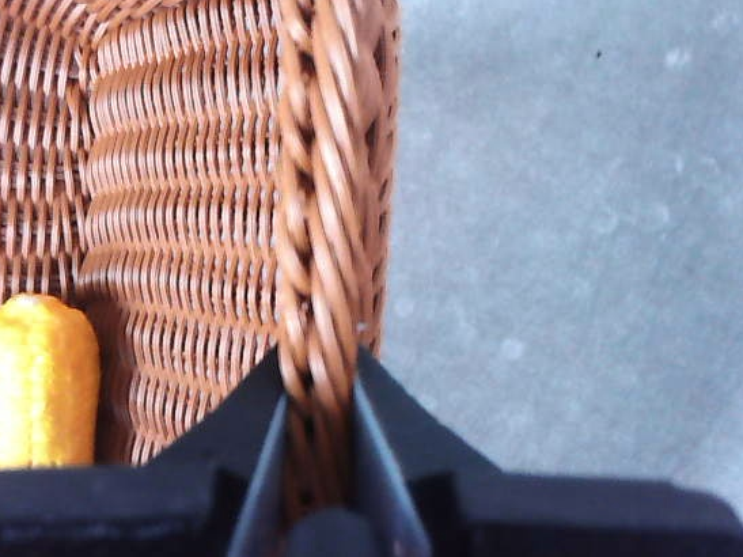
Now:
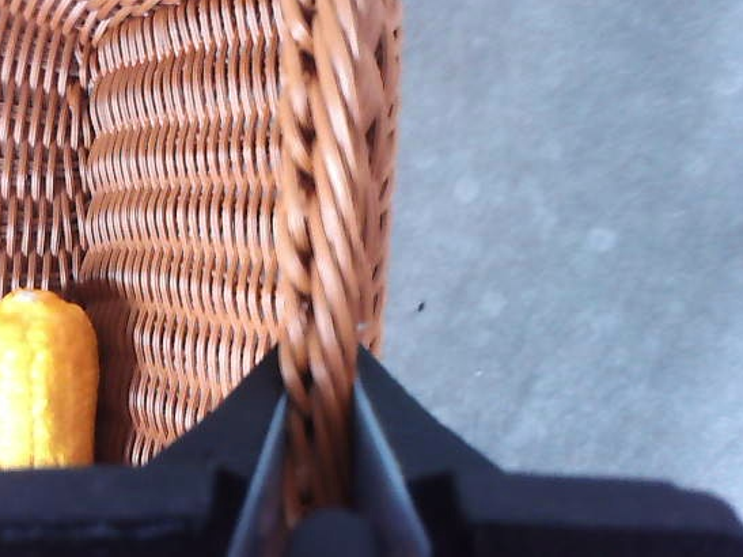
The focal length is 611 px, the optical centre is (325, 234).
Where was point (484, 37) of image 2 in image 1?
[415, 184]
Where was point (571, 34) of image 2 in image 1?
[482, 183]
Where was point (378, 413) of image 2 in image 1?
on the gripper
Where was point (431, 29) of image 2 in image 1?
hidden
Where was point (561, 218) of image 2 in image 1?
[480, 330]
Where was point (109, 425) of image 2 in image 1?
moved
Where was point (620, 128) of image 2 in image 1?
[522, 257]
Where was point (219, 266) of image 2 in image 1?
moved
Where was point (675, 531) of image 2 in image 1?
on the gripper
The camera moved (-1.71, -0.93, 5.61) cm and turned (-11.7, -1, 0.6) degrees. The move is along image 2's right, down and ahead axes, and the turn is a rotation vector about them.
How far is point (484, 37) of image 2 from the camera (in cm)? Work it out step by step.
Match in image 1: (415, 184)
Lens distortion: small
Corrected for the turn = (415, 184) rotated by (11.7, 1, -0.6) degrees = (428, 53)
Parallax in x = 428 - 484 = -56 px
Pixels from centre = 428 - 325 = 103 px
Depth = (focal length * move right - pixels from centre * move ahead) / parallax = (611 * (-1.71) - 103 * 5.61) / (-56) = (-1044.81 - 577.83) / (-56) = -1622.64 / (-56) = 29.0 cm
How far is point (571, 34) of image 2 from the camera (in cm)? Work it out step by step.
Match in image 1: (482, 183)
Lens distortion: small
Corrected for the turn = (482, 183) rotated by (11.7, 1, -0.6) degrees = (499, 51)
Parallax in x = 499 - 571 = -72 px
Pixels from centre = 499 - 325 = 174 px
Depth = (focal length * move right - pixels from centre * move ahead) / parallax = (611 * (-1.71) - 174 * 5.61) / (-72) = (-1044.81 - 976.14) / (-72) = -2020.95 / (-72) = 28.1 cm
